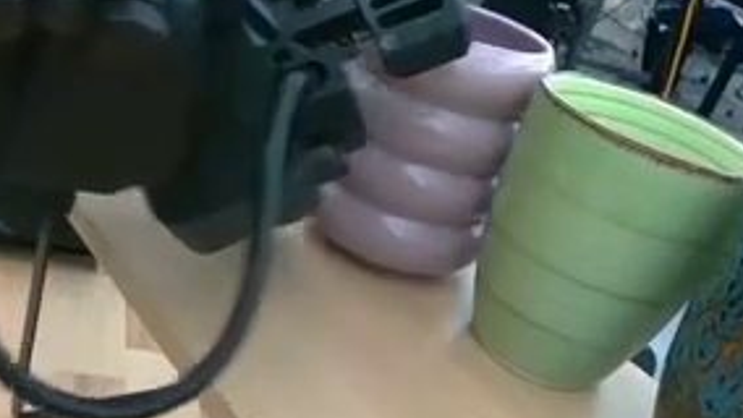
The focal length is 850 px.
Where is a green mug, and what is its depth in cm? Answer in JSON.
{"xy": [629, 178], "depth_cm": 27.5}
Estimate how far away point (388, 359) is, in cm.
32.1
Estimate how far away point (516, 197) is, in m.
0.308
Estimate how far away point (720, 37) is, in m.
3.910
